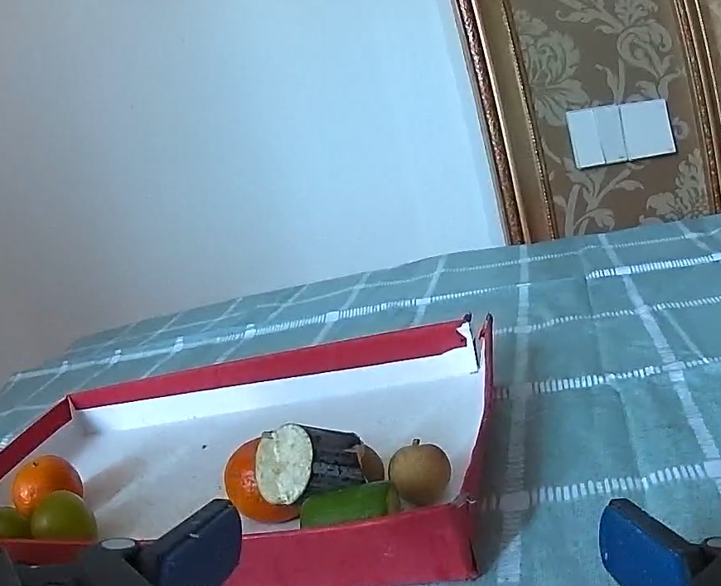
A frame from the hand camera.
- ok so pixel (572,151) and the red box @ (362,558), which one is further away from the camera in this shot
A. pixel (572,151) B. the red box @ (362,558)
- A
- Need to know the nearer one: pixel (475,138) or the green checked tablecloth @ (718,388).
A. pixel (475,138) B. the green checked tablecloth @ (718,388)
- B
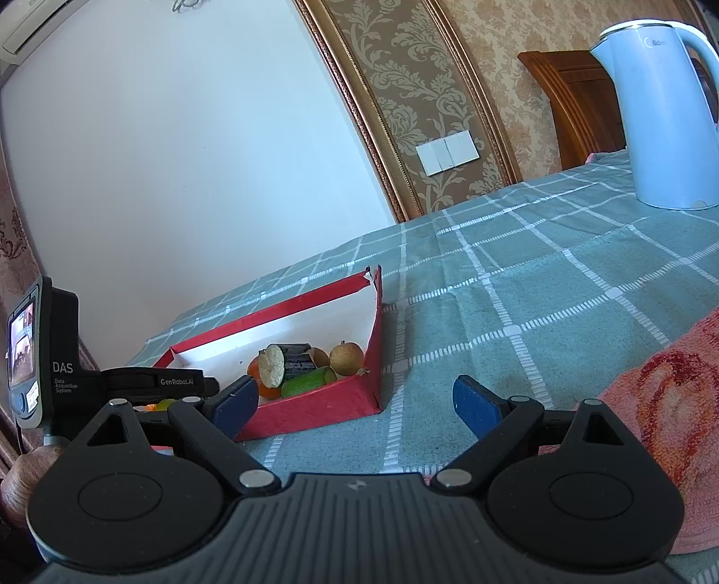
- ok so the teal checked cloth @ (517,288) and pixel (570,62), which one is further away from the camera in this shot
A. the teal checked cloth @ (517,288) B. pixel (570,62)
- B
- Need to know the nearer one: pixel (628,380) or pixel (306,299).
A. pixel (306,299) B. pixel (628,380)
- B
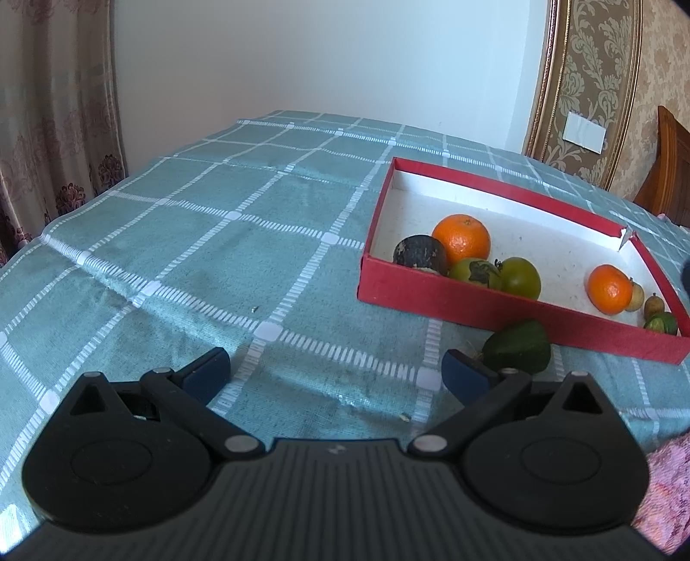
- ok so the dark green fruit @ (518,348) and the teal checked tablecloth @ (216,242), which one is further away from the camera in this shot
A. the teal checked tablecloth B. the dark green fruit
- A
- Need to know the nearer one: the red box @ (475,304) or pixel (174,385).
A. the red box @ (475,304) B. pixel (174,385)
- B
